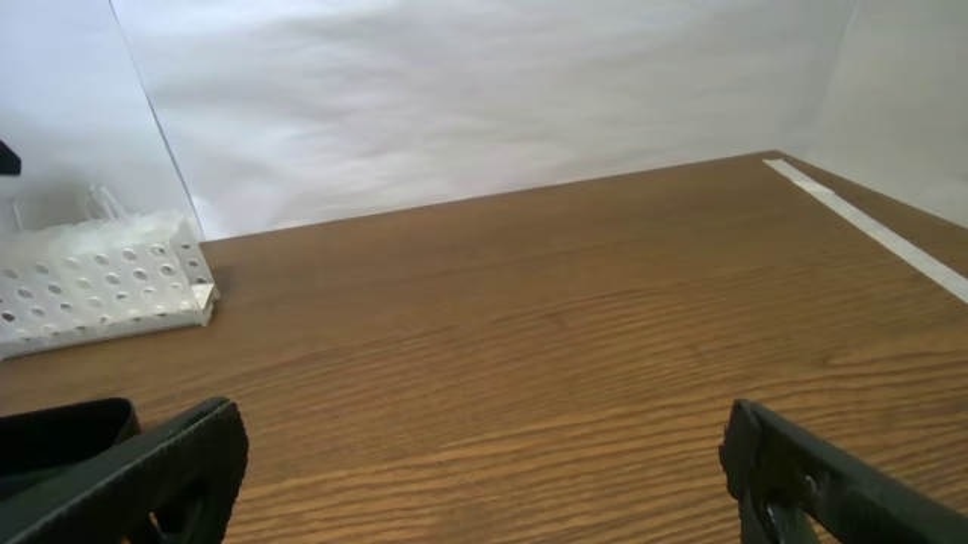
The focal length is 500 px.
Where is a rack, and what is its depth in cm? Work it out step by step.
Location: (99, 280)
Endpoints: (91, 219), (111, 337)
Size in the image = sqrt((111 - 91)^2 + (337 - 219)^2) = 120 px
True size: about 10.7 cm
Depth = focal length * true size / size in the image = 500 * 10.7 / 120 = 44.6 cm
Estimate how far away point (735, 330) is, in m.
0.386
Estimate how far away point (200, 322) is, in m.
0.453
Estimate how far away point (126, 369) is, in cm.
40.7
